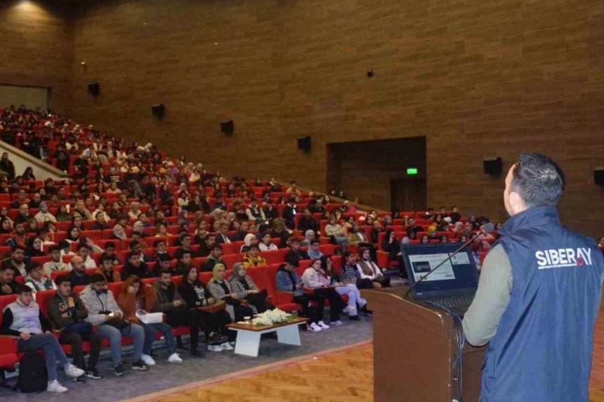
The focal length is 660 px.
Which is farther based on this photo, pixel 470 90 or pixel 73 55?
pixel 73 55

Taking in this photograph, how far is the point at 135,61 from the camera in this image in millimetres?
20094

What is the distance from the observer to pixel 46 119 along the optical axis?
1924 centimetres

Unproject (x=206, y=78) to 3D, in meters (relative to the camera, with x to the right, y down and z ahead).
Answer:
(-2.69, -3.46, 18.55)

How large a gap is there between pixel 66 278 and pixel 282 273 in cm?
262

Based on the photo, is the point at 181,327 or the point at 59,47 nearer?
the point at 181,327

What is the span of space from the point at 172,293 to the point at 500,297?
17.5 feet

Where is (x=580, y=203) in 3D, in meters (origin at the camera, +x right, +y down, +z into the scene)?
(5.19, 0.04, 12.47)

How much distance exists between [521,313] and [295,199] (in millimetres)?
11738

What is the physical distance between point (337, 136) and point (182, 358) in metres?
10.7

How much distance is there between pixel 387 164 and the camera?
643 inches

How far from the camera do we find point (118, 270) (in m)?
7.05

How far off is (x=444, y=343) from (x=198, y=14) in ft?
58.9

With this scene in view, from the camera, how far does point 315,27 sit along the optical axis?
16559 millimetres

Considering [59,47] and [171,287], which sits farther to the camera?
[59,47]

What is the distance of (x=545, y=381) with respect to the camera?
1.73 meters

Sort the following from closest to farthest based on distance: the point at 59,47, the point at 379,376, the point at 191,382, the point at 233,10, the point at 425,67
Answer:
1. the point at 379,376
2. the point at 191,382
3. the point at 425,67
4. the point at 233,10
5. the point at 59,47

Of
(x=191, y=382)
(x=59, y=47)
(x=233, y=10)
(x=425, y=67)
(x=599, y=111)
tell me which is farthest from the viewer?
(x=59, y=47)

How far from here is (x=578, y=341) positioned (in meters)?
1.78

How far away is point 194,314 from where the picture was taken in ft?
21.1

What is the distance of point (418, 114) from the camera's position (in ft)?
48.4

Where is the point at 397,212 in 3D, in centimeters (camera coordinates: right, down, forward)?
(200, 25, 1396)

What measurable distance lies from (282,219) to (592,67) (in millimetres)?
6388
